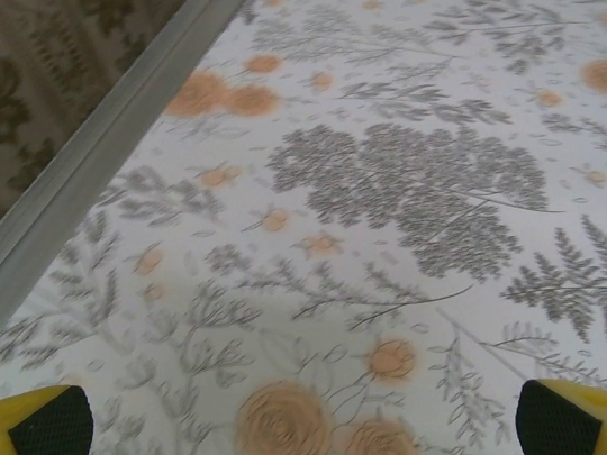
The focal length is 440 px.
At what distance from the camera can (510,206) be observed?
23.9 cm

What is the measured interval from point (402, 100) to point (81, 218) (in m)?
0.210

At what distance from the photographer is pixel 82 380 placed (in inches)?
7.51

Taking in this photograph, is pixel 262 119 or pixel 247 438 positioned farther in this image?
pixel 262 119

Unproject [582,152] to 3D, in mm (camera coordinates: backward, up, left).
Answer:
(-260, 44, -164)

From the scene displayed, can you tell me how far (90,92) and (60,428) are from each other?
0.334 metres

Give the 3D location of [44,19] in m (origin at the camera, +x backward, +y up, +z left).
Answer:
(-0.300, 0.143, 0.179)

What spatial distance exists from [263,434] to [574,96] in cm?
27.9

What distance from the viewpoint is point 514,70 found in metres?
0.303

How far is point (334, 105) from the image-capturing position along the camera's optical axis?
28.8 centimetres

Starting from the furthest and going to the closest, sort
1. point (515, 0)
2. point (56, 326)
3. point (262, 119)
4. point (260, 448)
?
1. point (515, 0)
2. point (262, 119)
3. point (56, 326)
4. point (260, 448)

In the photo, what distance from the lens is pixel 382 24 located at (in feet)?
1.109

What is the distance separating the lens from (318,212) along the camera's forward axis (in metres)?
0.240

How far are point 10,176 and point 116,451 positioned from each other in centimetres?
22.0

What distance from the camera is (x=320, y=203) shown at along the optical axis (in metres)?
0.243

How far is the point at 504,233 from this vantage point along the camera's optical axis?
23.0cm

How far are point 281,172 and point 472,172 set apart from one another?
11.0 cm

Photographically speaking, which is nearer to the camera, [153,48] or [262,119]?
[262,119]

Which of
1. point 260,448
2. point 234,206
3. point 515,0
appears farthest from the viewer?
point 515,0

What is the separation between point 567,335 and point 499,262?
0.044m

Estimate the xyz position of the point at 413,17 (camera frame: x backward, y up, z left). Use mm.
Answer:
(-342, 161, -84)

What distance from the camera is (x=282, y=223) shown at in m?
0.237

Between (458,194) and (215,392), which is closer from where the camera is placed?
(215,392)
